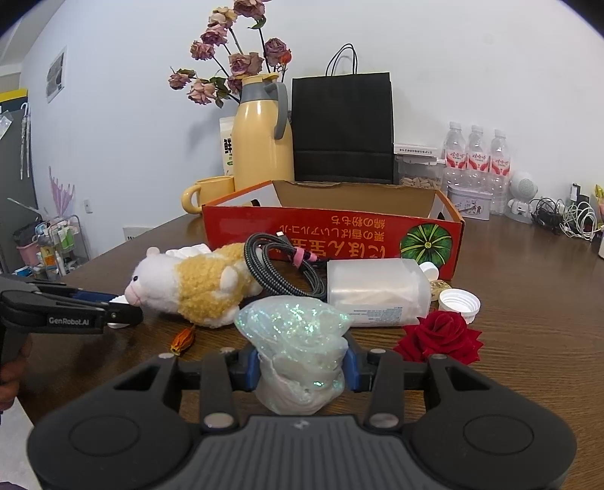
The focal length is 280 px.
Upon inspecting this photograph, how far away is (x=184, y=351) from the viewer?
205 millimetres

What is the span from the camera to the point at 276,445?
0.048 m

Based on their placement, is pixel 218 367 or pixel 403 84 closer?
pixel 218 367

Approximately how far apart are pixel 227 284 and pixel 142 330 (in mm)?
103

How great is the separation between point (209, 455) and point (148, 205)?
1.273 metres

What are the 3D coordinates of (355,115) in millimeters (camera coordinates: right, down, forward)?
(123, -365, 574)

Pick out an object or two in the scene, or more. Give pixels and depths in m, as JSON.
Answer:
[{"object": "glittery bag", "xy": [298, 339], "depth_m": 0.116}]

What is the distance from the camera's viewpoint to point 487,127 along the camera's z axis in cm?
54.4

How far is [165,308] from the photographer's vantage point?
0.219m

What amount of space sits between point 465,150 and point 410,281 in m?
0.581

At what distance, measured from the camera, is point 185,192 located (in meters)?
0.564

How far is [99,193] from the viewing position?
1188mm

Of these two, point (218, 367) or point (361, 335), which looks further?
point (361, 335)

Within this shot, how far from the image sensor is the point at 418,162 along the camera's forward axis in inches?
21.19

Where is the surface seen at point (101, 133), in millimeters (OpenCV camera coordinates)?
(-1011, -699, 1016)

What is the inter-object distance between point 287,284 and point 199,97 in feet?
1.969

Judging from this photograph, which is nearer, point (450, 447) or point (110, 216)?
point (450, 447)

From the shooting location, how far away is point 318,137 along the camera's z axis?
0.631m
